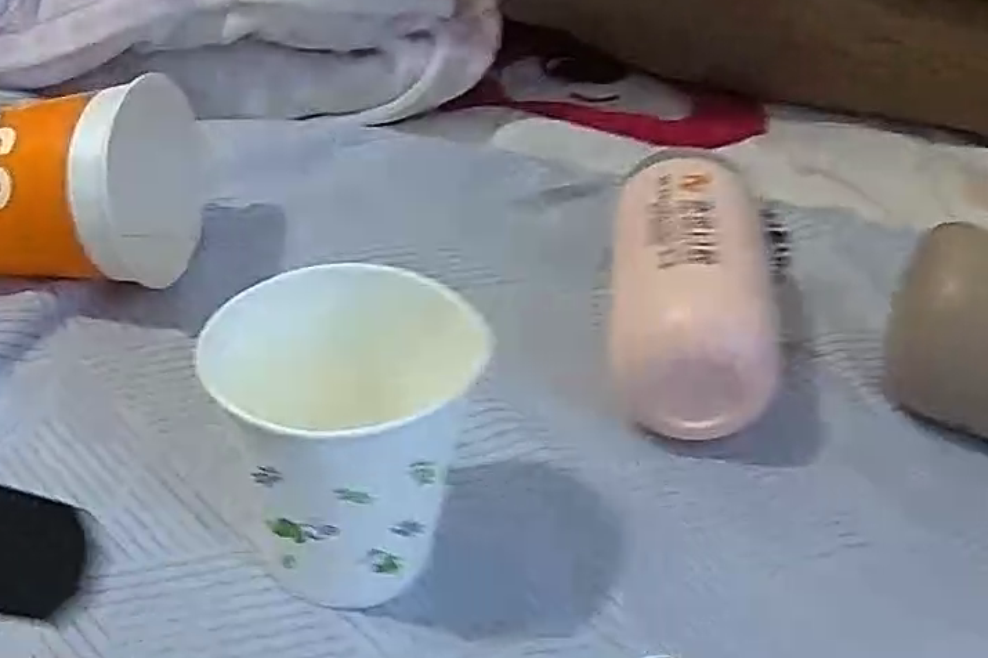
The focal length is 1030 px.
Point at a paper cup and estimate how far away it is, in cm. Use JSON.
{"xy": [342, 431], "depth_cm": 23.9}
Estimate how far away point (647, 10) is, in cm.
53.7
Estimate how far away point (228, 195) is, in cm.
44.5
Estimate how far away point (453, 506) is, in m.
0.326
